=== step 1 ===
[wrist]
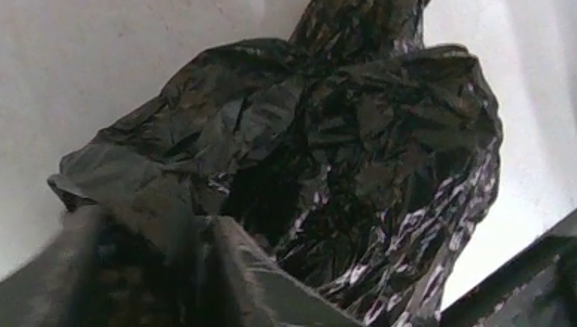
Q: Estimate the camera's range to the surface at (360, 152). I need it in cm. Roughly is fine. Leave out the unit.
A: 23
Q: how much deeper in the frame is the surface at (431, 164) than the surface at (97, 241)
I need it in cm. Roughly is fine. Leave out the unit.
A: 11
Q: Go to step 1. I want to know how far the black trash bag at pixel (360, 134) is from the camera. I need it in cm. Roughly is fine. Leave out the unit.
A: 23
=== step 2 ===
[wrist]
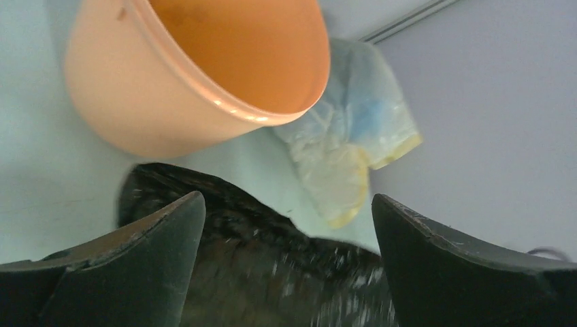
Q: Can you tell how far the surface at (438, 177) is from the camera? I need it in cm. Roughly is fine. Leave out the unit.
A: 78
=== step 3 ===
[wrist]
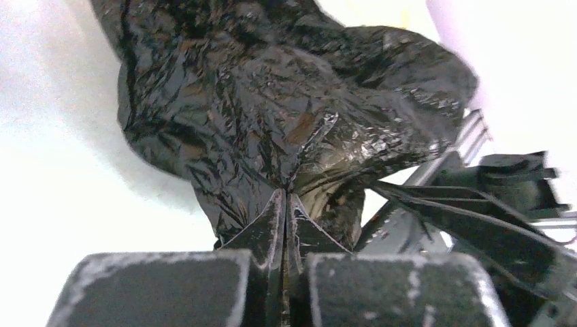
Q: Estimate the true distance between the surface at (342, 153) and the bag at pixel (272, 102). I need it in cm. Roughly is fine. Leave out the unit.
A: 5
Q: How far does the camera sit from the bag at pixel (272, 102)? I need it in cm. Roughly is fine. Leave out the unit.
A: 17
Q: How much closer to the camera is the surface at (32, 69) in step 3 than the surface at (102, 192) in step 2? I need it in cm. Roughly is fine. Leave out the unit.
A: 17
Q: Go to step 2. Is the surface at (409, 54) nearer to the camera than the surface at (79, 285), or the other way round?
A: surface at (79, 285)
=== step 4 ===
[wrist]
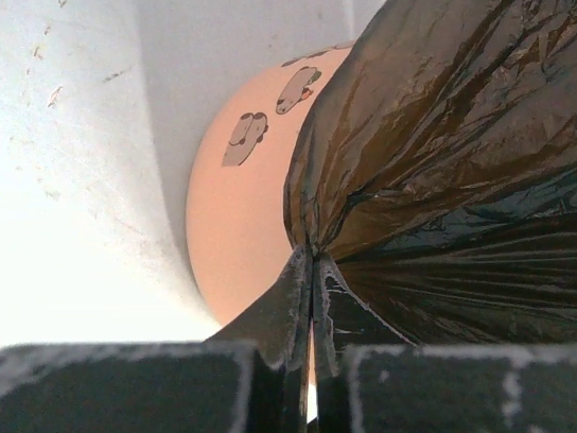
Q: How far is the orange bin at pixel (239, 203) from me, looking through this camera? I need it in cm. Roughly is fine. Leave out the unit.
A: 22
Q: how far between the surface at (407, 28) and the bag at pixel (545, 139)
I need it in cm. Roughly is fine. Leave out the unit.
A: 5
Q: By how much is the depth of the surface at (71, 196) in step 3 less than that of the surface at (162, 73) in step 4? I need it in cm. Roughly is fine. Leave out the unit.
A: 6
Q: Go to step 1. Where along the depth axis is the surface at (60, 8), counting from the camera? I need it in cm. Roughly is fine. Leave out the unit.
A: 22
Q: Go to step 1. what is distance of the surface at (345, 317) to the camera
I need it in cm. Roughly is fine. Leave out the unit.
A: 9
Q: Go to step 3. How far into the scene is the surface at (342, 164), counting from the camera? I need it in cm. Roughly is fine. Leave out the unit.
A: 16
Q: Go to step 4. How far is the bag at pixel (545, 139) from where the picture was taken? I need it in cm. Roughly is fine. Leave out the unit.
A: 12
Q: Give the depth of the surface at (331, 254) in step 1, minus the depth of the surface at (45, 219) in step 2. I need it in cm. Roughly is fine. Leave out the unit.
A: -11
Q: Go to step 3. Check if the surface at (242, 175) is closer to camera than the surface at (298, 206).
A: No.
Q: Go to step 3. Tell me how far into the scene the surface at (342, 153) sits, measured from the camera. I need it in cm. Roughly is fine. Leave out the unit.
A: 16
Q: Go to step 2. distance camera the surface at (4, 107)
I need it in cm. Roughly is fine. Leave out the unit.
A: 31
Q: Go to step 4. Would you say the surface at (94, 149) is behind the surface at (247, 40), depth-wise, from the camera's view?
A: No.
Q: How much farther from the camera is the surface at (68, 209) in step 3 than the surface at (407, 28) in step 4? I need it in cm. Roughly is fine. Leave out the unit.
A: 5
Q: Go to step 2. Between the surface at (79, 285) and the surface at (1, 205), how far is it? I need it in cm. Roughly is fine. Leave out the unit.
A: 34
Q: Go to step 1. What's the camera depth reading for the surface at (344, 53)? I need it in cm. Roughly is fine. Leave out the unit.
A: 27
